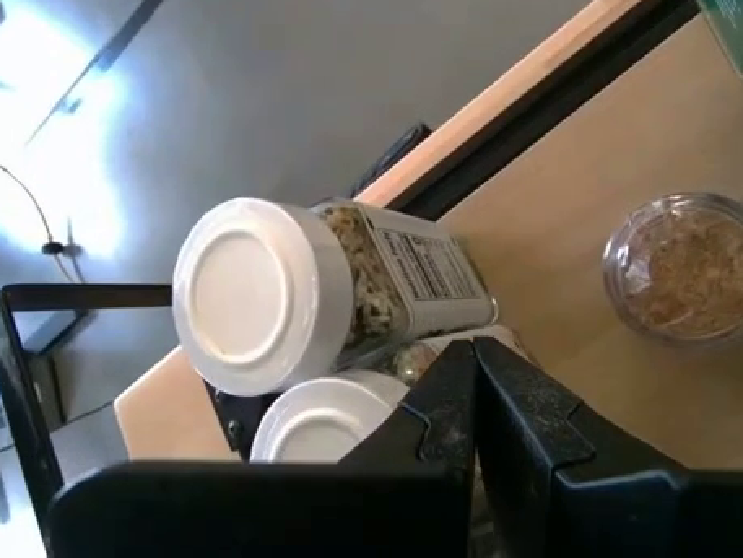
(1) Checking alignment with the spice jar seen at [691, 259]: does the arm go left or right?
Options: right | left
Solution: right
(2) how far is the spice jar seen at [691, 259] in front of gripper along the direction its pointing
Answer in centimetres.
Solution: 1.7 centimetres.
